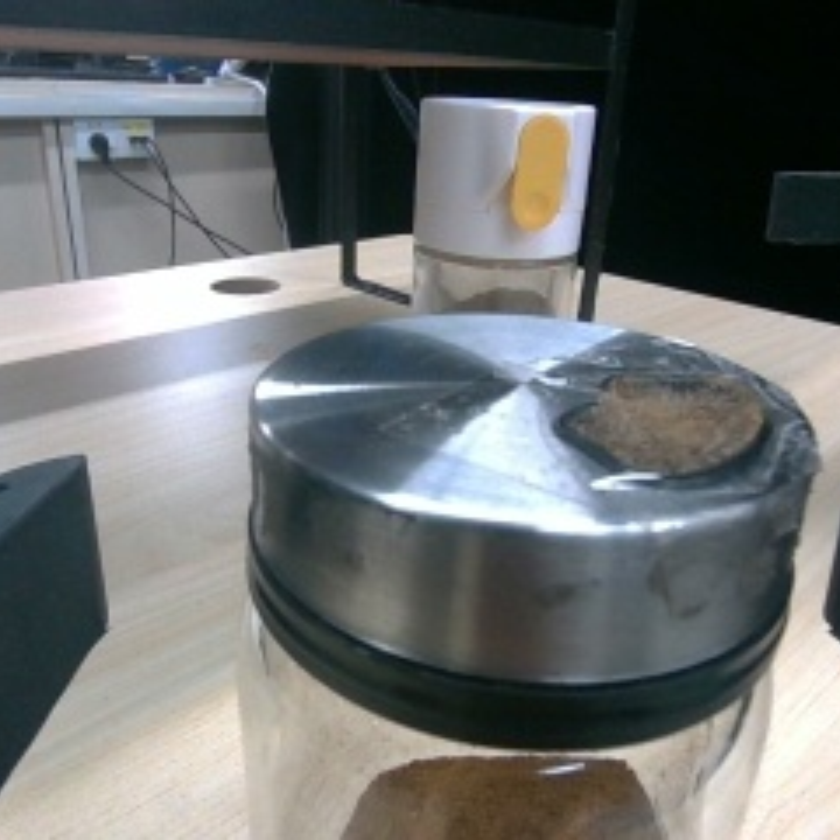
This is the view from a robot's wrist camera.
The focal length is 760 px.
Working up from the photo's lower edge, would the white lid @ (488,138) be met sooner than the metal lid @ (491,540)? Answer in JSON.
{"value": "no"}

Sorting items by how far they are from the camera, closest first, does the white lid @ (488,138) come after the metal lid @ (491,540)? Answer in JSON.
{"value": "yes"}

